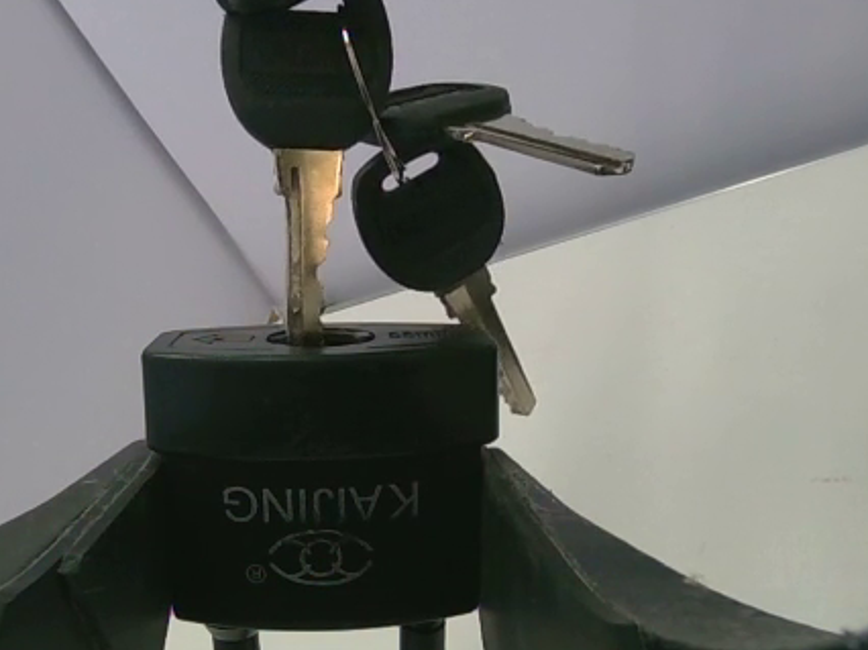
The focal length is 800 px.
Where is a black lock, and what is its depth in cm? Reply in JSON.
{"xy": [322, 469], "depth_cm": 11.9}
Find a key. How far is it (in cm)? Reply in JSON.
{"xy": [430, 229], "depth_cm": 14.5}
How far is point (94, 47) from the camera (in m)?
0.77
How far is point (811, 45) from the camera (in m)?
0.58
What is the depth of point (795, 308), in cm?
46.9
